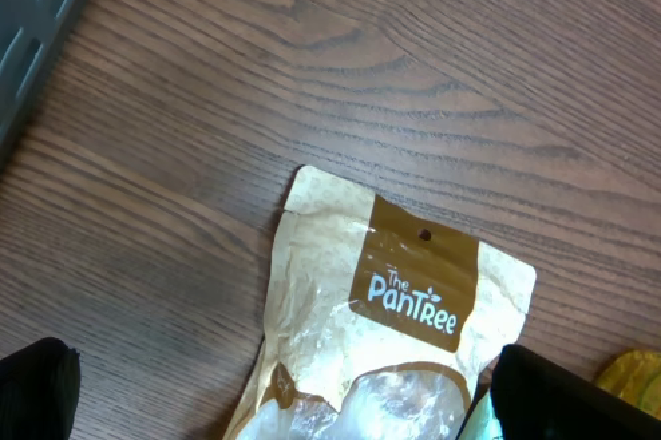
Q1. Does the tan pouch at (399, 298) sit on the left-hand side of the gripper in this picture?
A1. No.

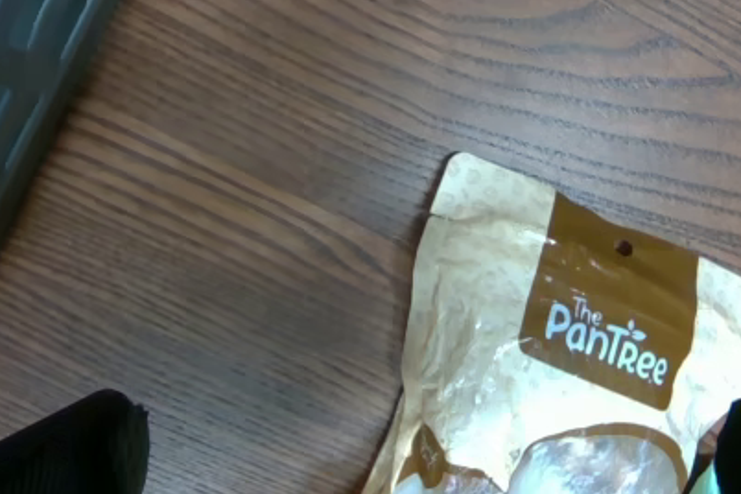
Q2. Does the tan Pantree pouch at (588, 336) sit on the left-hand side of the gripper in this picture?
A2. No.

